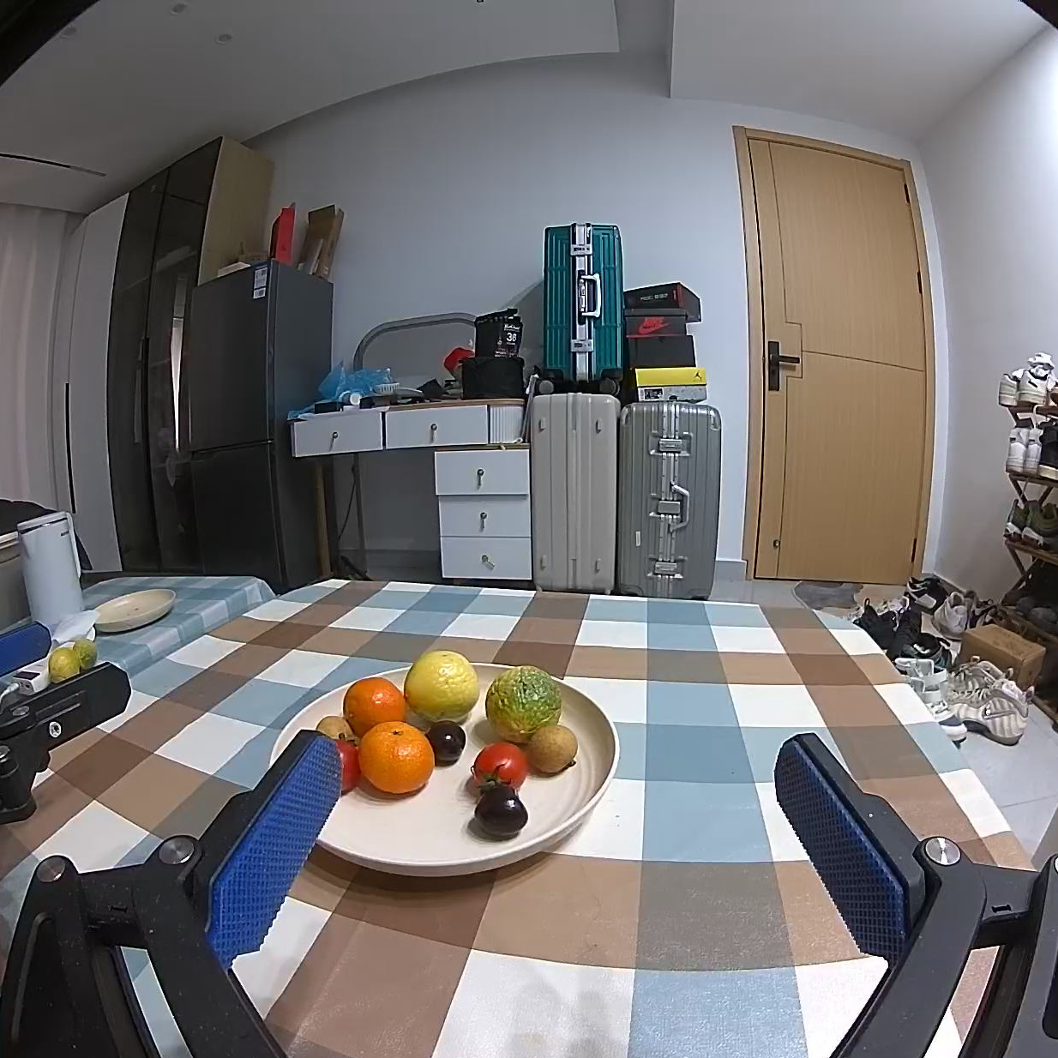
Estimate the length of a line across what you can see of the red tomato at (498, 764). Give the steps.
Actual size ≈ 2.9 cm
Edges: (473, 763), (528, 766)
Size in the image = √((528 - 473)² + (766 - 763)²) = 55 px
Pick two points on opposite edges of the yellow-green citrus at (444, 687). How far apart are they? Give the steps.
Actual size ≈ 4.9 cm
Edges: (403, 687), (479, 687)
Size in the image = 479 - 403 = 76 px
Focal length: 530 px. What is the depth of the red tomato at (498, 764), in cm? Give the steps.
Distance from the camera = focal length × actual size / size in the image = 530 × 2.9 / 55 = 27.9 cm
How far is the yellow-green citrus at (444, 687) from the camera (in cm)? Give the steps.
Distance from the camera = focal length × actual size / size in the image = 530 × 4.9 / 76 = 34.2 cm
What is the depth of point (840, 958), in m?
0.154
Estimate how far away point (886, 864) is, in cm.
6.2
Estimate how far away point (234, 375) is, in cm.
181.6
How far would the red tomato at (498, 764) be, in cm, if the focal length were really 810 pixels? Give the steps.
Distance from the camera = focal length × actual size / size in the image = 810 × 2.9 / 55 = 42.7 cm
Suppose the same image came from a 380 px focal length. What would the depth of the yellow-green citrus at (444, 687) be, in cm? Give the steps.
Distance from the camera = focal length × actual size / size in the image = 380 × 4.9 / 76 = 24.5 cm
